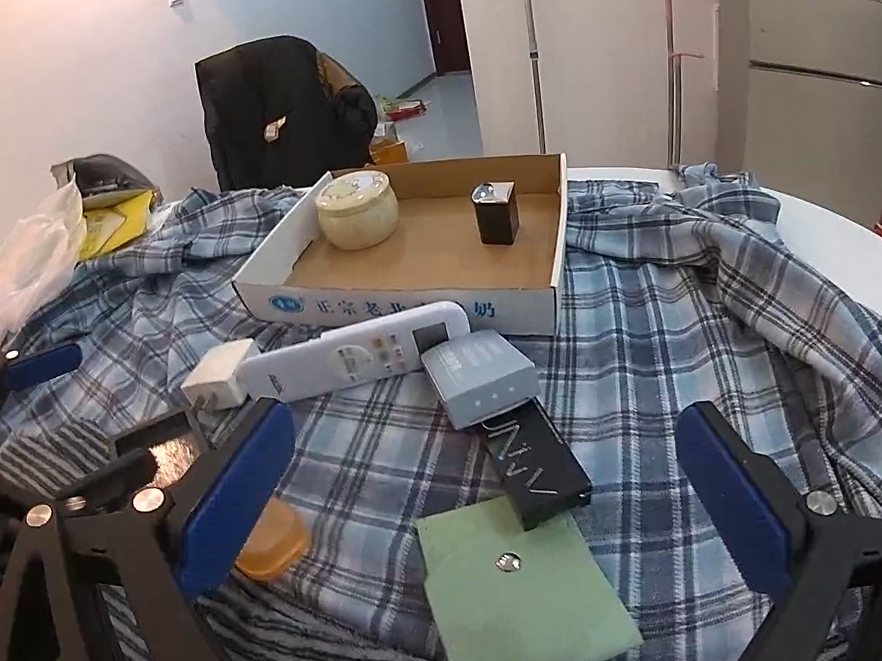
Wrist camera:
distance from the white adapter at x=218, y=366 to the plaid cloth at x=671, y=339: 12in.
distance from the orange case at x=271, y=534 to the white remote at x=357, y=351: 5in.
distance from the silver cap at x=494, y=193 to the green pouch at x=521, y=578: 11in.
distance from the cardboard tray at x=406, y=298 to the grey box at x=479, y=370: 3in.
